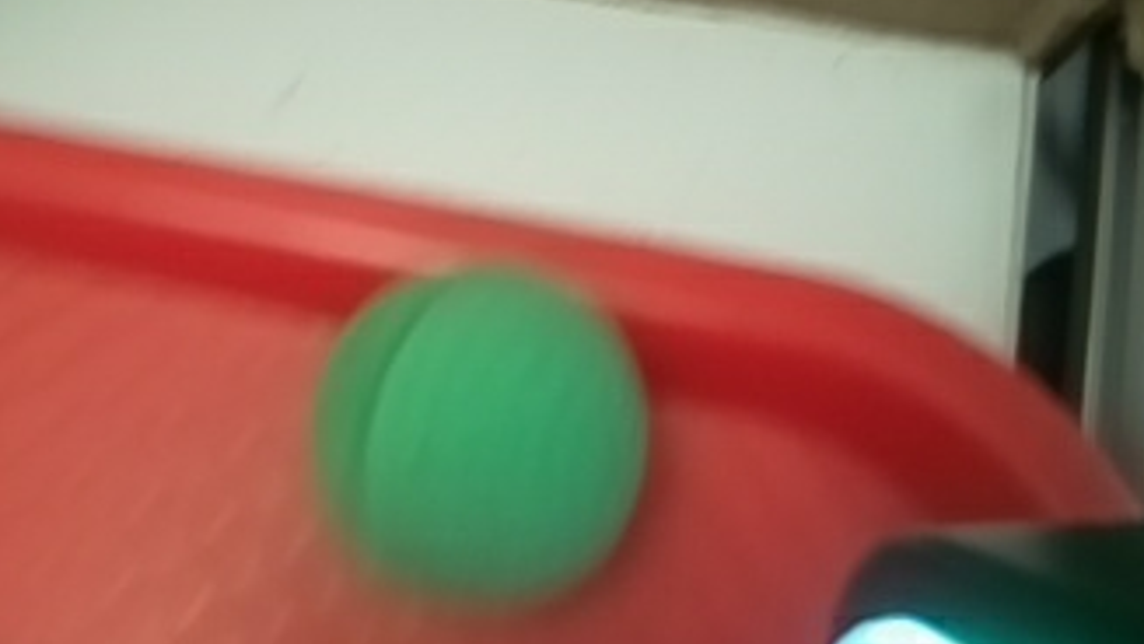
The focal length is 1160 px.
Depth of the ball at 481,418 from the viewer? 0.126 metres
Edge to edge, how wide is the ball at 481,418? 0.038 metres
